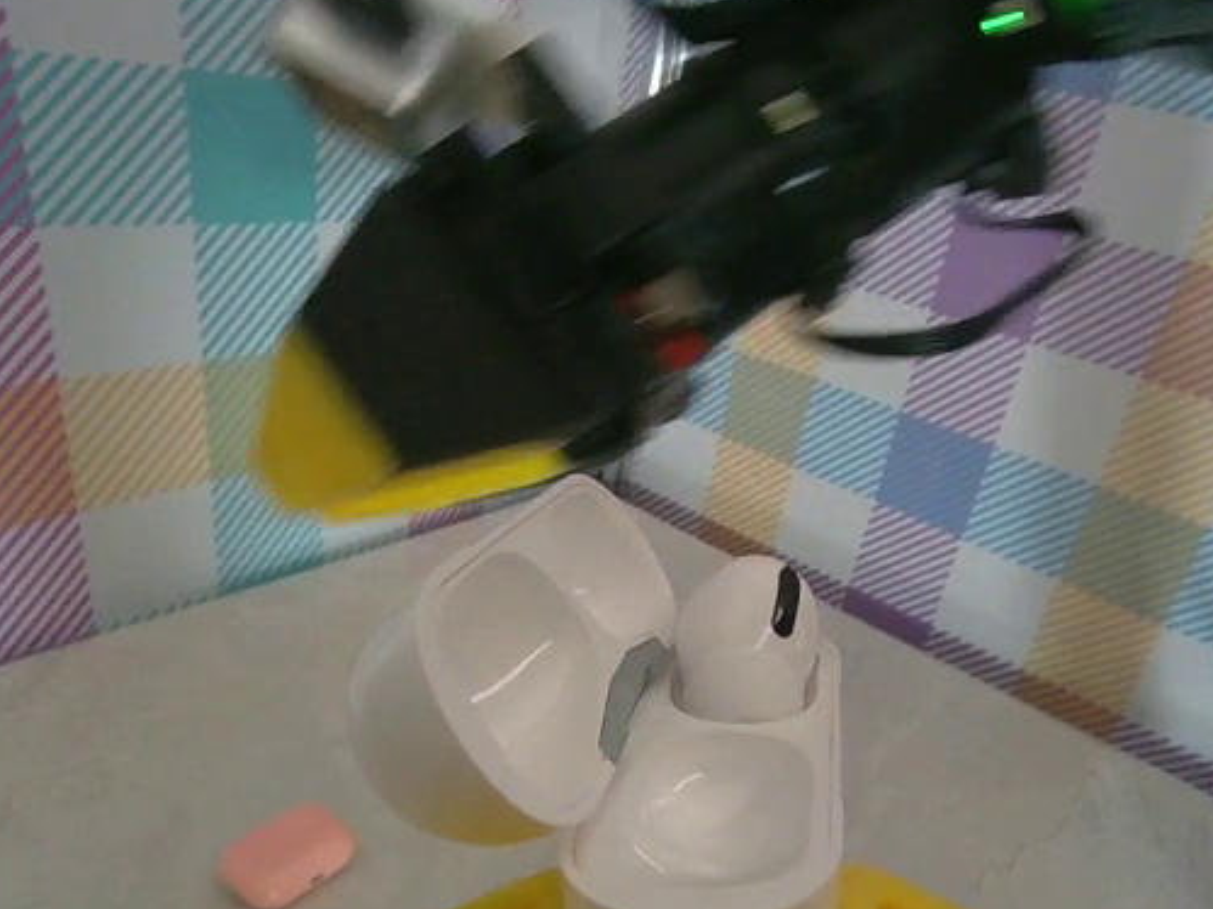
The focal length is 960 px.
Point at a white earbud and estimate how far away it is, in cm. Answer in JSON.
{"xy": [747, 638], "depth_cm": 9.4}
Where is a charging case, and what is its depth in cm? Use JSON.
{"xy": [514, 713], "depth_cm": 7.5}
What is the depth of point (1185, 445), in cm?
70.8
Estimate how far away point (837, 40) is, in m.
0.204
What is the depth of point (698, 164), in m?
0.196
